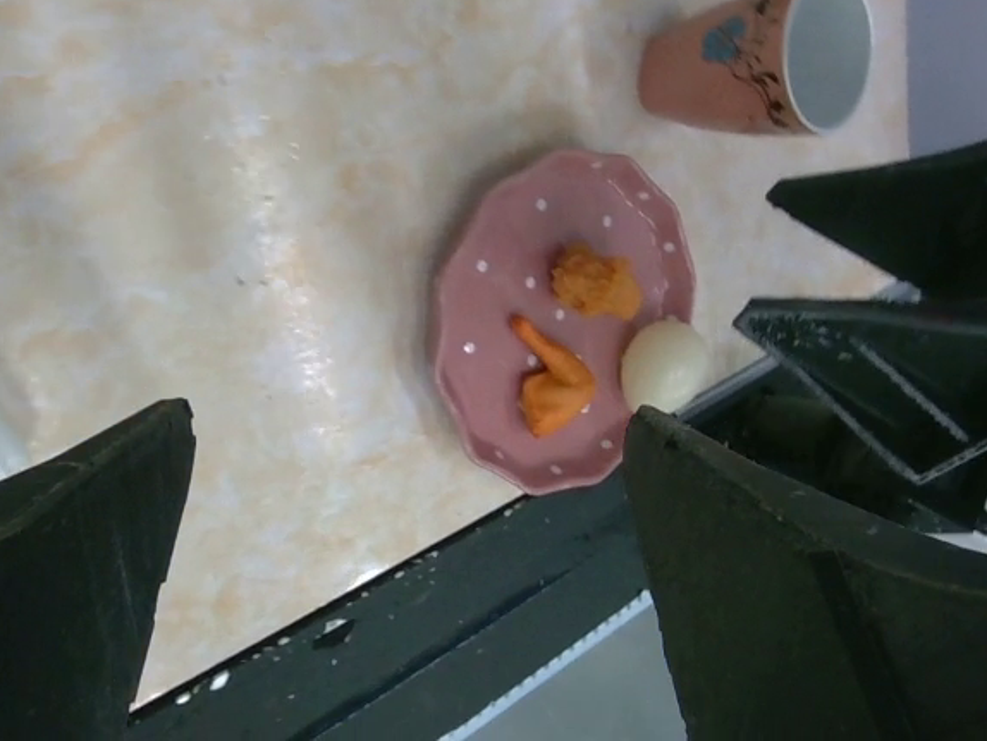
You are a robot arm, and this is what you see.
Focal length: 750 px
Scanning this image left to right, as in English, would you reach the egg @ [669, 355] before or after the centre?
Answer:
after
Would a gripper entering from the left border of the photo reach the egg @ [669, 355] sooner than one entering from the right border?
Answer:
no
